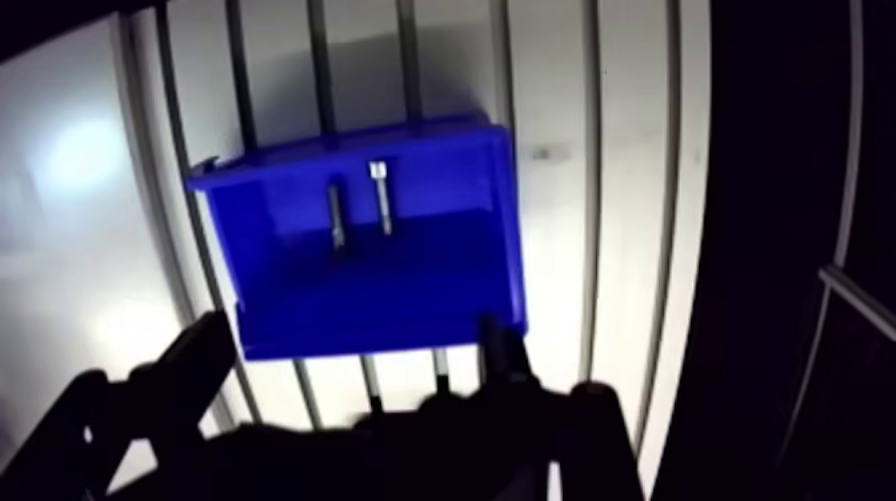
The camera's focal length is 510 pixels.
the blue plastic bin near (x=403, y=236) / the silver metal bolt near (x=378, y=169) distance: 4.4 cm.
